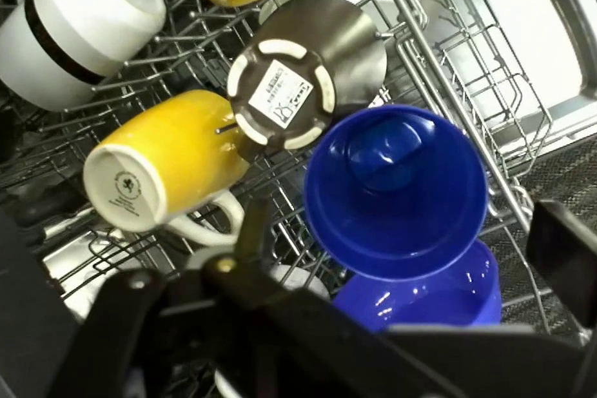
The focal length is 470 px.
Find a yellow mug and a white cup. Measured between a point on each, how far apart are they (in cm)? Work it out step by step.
Yellow mug: at (180, 159), depth ≈ 29.0 cm
White cup: at (76, 24), depth ≈ 32.6 cm
Difference across the image ≈ 12.4 cm
Depth difference = 32.6 − 29.0 = 3.6 cm
Straight-line distance = √(difference across the image² + depth difference²) = √(12.4² + 3.6²) = 12.9 cm
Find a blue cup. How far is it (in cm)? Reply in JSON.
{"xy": [398, 211], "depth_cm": 33.3}
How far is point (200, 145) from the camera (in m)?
0.31
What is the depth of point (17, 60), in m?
0.34
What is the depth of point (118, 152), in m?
0.28
